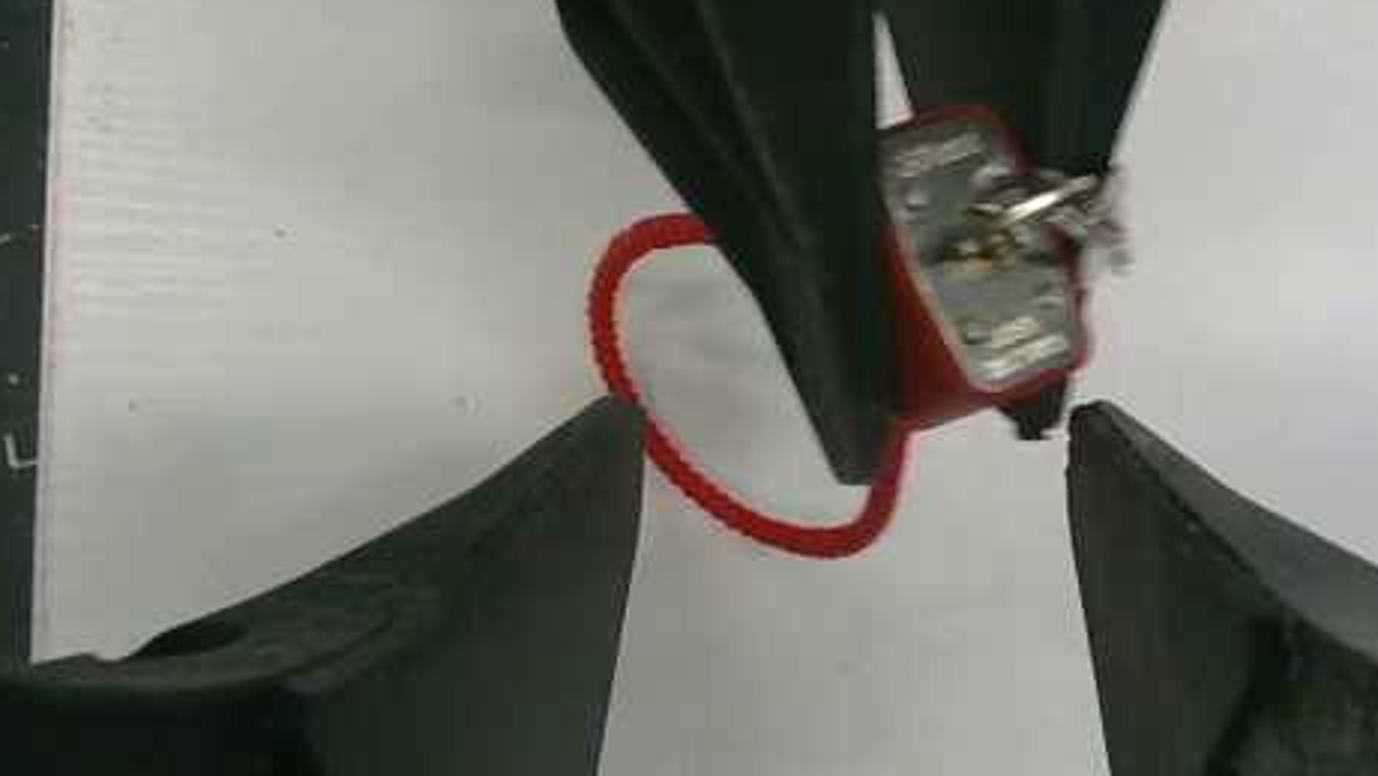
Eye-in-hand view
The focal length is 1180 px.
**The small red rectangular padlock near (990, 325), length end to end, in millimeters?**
It comes to about 35 millimeters.

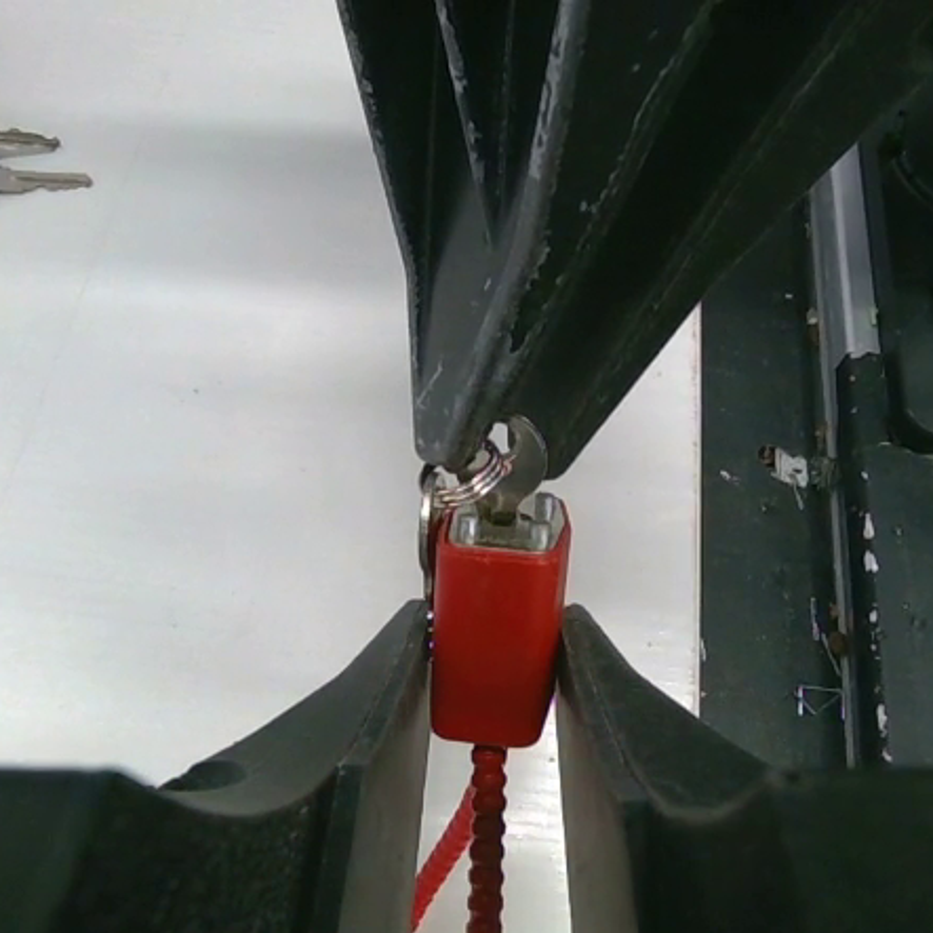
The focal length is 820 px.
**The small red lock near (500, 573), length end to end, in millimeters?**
It comes to about 32 millimeters.

